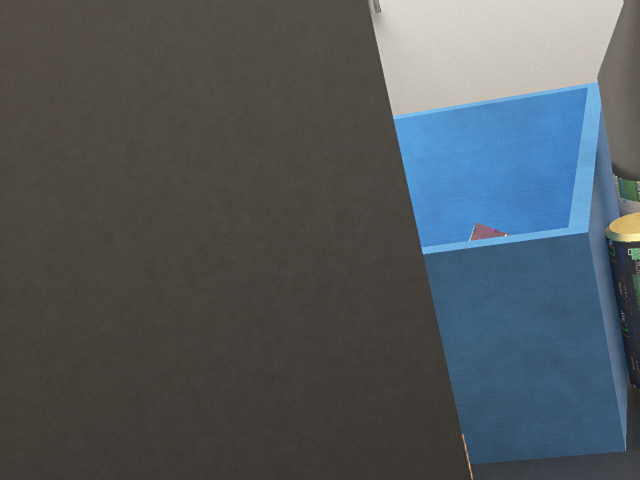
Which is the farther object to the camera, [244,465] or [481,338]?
[481,338]

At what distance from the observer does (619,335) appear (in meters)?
1.026

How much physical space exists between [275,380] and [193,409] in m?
0.043

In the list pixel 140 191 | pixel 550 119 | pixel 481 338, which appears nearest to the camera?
pixel 140 191

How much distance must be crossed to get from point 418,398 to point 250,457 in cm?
9.9

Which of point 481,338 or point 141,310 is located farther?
point 481,338

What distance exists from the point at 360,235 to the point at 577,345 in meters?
0.381

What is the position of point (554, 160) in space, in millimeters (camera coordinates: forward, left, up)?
(1274, -228, 77)

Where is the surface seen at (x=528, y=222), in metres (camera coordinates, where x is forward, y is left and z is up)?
(1.303, -0.207, 0.017)

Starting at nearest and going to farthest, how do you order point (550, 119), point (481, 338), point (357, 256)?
point (357, 256) → point (481, 338) → point (550, 119)

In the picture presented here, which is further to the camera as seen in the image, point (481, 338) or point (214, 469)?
point (481, 338)

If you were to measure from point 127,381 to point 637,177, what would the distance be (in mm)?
594

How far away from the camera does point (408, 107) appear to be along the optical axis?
2037mm

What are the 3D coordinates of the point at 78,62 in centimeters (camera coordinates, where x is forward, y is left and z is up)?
(48.5, 8.9, 6.6)

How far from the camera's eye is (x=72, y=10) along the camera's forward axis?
0.481 meters

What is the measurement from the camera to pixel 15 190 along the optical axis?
47.4 cm

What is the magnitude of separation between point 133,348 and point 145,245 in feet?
0.133

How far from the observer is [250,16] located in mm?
533

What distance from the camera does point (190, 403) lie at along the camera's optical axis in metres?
0.534

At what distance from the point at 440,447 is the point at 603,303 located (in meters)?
0.333

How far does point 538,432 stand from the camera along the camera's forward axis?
3.122ft

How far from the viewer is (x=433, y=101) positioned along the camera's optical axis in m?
2.037

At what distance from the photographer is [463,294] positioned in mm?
925
